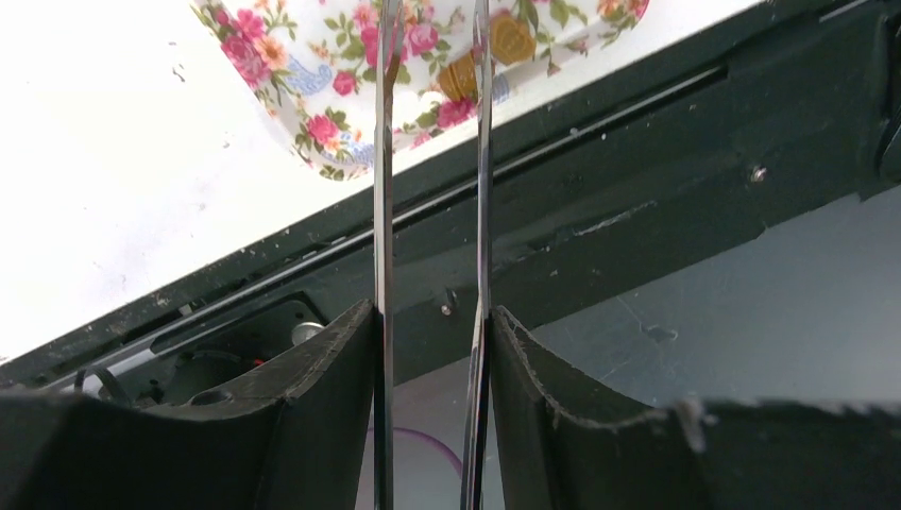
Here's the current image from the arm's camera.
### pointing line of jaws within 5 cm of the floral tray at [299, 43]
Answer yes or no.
no

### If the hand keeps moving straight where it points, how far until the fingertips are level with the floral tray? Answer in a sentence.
In the pointing direction, the distance still to close between the jaws and the floral tray is 16.9 cm.

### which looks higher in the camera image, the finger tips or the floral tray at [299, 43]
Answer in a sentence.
The floral tray at [299, 43] is higher in the camera image.

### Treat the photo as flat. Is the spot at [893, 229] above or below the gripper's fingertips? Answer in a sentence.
In the photo, the spot at [893, 229] is above the gripper's fingertips.

